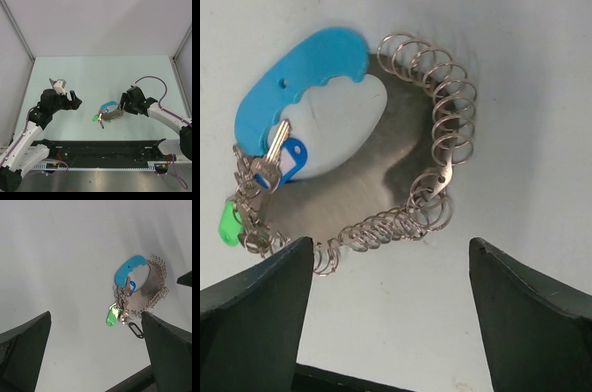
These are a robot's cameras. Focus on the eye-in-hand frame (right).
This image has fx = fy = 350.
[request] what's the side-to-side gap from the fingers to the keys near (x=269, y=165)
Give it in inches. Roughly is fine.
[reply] 3 to the left
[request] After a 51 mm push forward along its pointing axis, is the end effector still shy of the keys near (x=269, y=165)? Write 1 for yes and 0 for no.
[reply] 1
